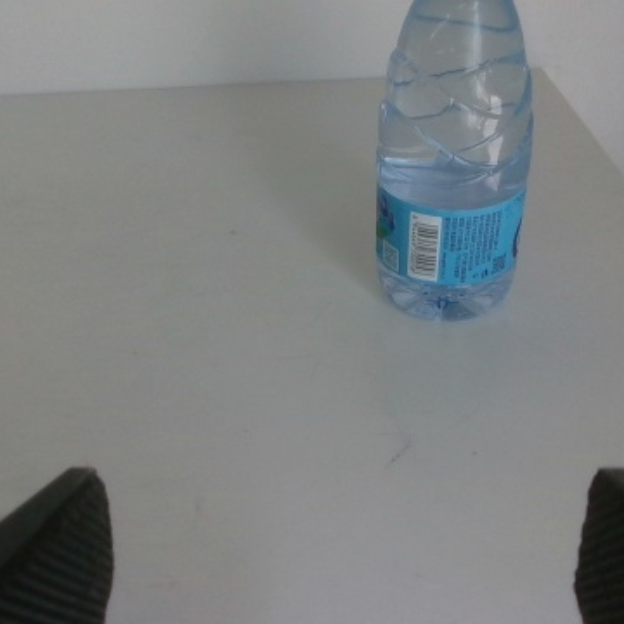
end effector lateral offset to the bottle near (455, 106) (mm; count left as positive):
-51
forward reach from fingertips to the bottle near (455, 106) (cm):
21.7
